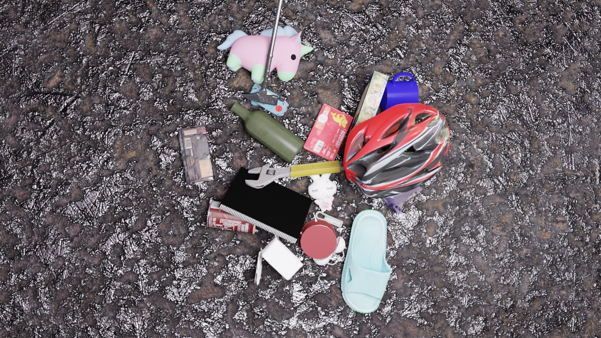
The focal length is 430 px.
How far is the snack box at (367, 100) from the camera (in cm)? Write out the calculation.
Opposite edges: (373, 71), (352, 127)
True size parallel to the image plane ~ 15.5 cm
Size in pixels = sqrt((373 - 352)**2 + (127 - 71)**2) = 60 px
Distance from the camera = focal length * true size / size in pixels = 430 * 15.5 / 60 = 111.1 cm
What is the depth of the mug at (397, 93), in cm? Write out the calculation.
Opposite edges: (411, 74), (381, 110)
True size parallel to the image plane ~ 12.6 cm
Size in pixels = sqrt((411 - 381)**2 + (110 - 74)**2) = 47 px
Distance from the camera = focal length * true size / size in pixels = 430 * 12.6 / 47 = 115.3 cm
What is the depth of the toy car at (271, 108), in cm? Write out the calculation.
Opposite edges: (250, 91), (286, 110)
True size parallel to the image plane ~ 10.9 cm
Size in pixels = sqrt((286 - 250)**2 + (110 - 91)**2) = 41 px
Distance from the camera = focal length * true size / size in pixels = 430 * 10.9 / 41 = 114.3 cm
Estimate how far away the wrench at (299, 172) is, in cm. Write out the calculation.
Opposite edges: (244, 181), (340, 162)
True size parallel to the image plane ~ 25.2 cm
Size in pixels = sqrt((340 - 244)**2 + (181 - 162)**2) = 98 px
Distance from the camera = focal length * true size / size in pixels = 430 * 25.2 / 98 = 110.6 cm
